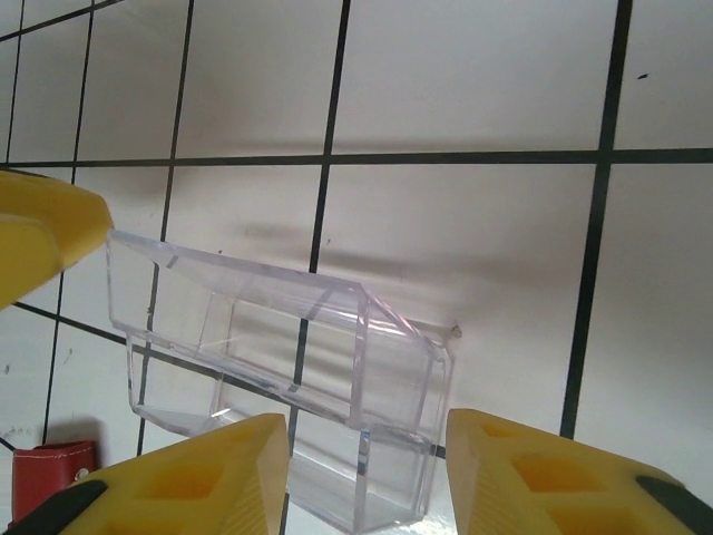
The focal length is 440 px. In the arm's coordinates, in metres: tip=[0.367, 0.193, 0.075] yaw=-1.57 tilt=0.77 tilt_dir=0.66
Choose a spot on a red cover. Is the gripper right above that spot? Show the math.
Red cover: pixel (46, 468)
Spot straight below the gripper: (459, 394)
Gap right in the image ≈ -0.234 m
Gap up in the image ≈ -0.054 m
Image right, in the arm's axes = (cos(yaw), sin(yaw)) = (cos(-1.57), sin(-1.57)) = (0.001, -1.000)
Image up, in the arm's axes = (-sin(yaw), cos(yaw)) = (1.000, 0.001)
Move = gap right × image right + gap up × image up = -0.234 × (0.001, -1.000) + (-0.054) × (1.000, 0.001) = (-0.054, 0.234) m
Target = tip + move = (0.367, 0.193) + (-0.054, 0.234) = (0.313, 0.427) m
Length of the move = √((-0.054)² + 0.234²) = 0.240 m
Lined up (within 0.02 m)? 0.240 ≥ 0.02, so no
